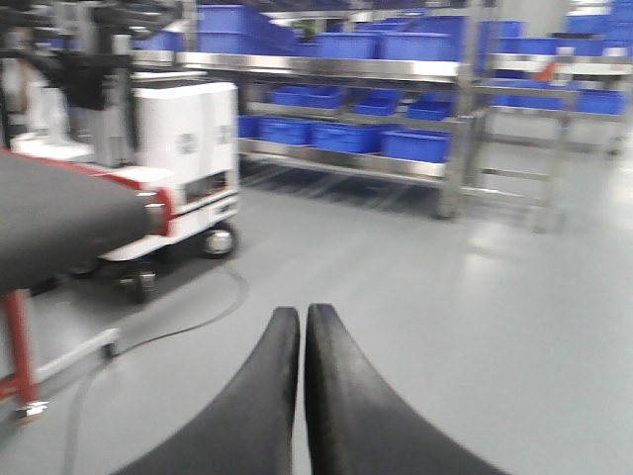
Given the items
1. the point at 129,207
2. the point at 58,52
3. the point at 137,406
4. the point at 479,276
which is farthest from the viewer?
the point at 479,276

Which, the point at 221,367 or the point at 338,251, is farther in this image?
the point at 338,251

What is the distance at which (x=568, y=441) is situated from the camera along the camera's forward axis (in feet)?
4.11

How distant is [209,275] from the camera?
2222 millimetres

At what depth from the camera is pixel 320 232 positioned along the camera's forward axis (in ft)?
9.03

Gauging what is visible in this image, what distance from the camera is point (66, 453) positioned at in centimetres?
127.6

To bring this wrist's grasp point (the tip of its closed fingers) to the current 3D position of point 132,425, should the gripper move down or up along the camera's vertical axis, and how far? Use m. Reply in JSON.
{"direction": "down", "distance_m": 0.551}

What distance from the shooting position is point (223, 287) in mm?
2123

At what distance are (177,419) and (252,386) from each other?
146.8 cm

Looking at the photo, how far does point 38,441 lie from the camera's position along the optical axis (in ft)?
4.30

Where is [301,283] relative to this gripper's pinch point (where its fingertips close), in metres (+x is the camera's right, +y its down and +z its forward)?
(-0.019, 0.269, 2.049)

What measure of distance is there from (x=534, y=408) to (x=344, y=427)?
59.79 inches

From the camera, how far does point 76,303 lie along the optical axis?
6.495 ft

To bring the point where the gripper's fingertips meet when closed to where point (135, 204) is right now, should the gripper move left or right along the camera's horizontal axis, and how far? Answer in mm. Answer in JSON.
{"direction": "left", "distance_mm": 292}

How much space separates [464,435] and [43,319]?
5.032 feet

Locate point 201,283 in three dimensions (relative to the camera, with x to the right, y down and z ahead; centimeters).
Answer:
(-45.8, 29.7, 215.8)

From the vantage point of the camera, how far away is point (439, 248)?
8.366ft

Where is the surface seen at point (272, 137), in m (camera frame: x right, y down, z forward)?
(-0.228, -0.548, 3.395)

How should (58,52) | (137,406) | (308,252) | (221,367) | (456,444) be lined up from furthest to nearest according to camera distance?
(308,252), (58,52), (221,367), (137,406), (456,444)

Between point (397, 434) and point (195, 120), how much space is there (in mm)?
2042

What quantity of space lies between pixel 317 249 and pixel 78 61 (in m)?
1.37

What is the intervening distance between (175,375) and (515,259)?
1565mm

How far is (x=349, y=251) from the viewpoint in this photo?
2506mm

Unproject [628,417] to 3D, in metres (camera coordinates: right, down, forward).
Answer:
(0.875, 0.545, 1.333)

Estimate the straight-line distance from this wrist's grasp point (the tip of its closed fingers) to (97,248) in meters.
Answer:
0.76

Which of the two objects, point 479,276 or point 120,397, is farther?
point 479,276
